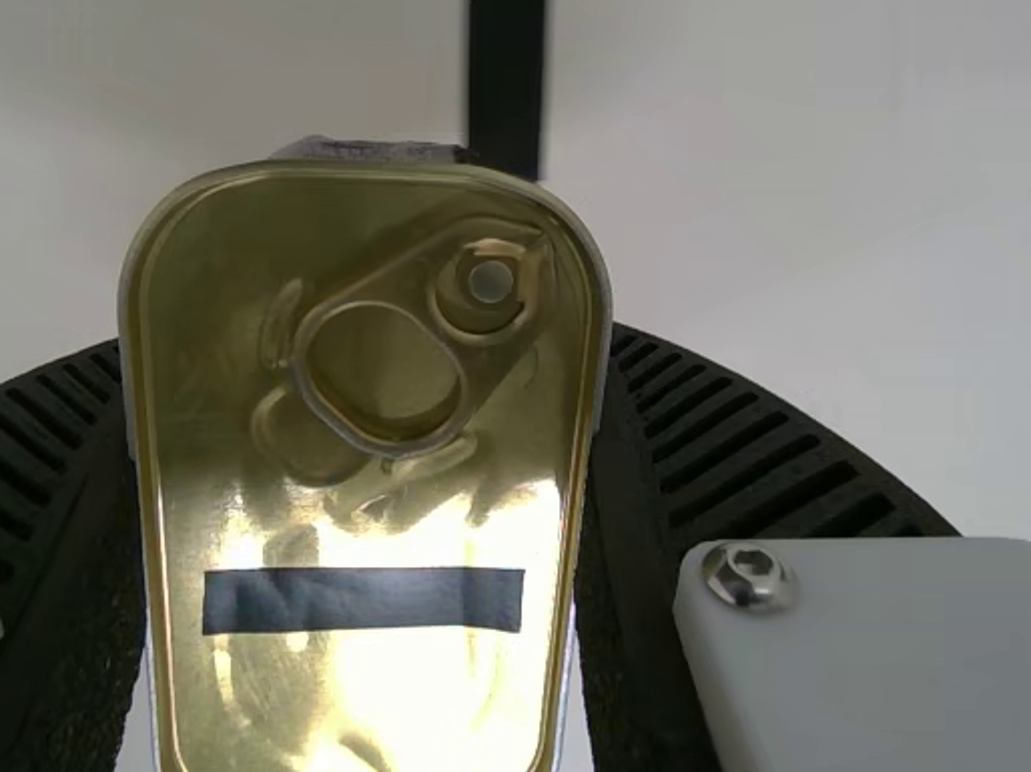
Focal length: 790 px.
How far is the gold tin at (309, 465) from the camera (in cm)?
8.8
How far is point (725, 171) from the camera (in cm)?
19.3
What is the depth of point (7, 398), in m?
0.09
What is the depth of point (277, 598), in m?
0.09
